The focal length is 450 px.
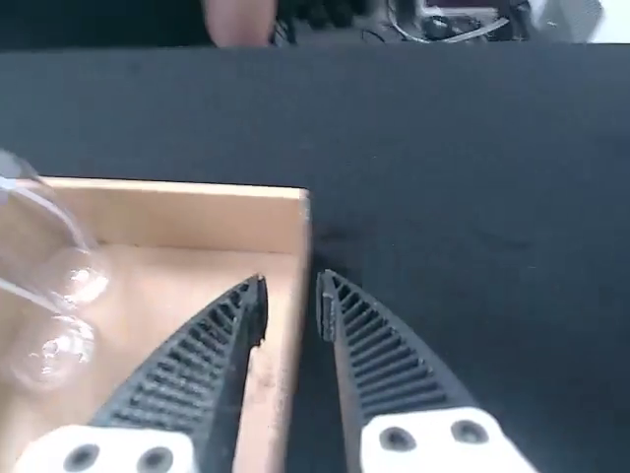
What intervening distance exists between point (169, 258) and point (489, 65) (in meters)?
0.254

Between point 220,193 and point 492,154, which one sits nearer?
point 220,193

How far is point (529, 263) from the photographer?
0.764 feet

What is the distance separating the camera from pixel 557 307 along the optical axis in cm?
21.9

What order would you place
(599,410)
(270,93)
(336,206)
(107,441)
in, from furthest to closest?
(270,93)
(336,206)
(599,410)
(107,441)

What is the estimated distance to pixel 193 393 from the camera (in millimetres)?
90

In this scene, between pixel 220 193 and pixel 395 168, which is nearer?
pixel 220 193

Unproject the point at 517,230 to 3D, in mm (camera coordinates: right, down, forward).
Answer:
(113, -1, 244)

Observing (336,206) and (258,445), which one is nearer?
(258,445)

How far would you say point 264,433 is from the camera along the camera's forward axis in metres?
0.196

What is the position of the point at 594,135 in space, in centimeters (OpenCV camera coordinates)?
(17.6, -5.9, 27.6)

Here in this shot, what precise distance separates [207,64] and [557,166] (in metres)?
0.253

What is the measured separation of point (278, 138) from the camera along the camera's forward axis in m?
0.293

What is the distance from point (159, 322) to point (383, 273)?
0.118m

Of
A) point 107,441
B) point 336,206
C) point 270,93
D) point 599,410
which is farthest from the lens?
point 270,93

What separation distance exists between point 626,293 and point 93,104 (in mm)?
350

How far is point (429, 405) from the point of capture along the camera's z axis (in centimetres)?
8.7

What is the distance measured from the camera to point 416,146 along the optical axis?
281 millimetres

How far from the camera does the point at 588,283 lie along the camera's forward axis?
22.5 cm

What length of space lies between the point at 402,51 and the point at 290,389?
0.254 meters

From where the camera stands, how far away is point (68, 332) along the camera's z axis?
22.5 cm

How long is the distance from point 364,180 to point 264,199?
0.089 metres

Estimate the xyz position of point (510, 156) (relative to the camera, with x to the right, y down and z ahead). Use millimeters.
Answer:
(122, -46, 272)
